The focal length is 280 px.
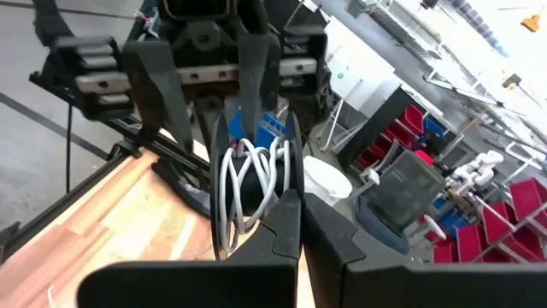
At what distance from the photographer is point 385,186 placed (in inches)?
94.74

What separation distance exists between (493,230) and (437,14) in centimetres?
320.4

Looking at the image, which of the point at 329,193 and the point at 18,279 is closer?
the point at 18,279

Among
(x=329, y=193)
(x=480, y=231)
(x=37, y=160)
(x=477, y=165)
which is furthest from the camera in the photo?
(x=477, y=165)

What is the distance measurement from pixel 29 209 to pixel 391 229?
228.6cm

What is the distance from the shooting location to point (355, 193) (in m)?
2.424

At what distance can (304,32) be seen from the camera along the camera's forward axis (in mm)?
205

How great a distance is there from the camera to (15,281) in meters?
0.338

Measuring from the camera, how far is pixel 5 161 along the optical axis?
1.270 m

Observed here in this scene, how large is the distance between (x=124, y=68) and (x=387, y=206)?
2.516m

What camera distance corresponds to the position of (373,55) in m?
4.602

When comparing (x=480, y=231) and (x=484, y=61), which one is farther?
(x=484, y=61)

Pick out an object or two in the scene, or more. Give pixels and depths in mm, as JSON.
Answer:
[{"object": "small coil", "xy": [248, 174], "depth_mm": 120}]

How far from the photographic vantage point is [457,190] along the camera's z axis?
10.273 ft

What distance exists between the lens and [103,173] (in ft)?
1.817

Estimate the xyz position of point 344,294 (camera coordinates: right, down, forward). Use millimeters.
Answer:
(15, 30, 60)

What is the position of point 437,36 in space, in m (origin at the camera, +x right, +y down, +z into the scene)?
(2.601, -1.909, 4.403)

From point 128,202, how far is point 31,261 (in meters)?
0.183
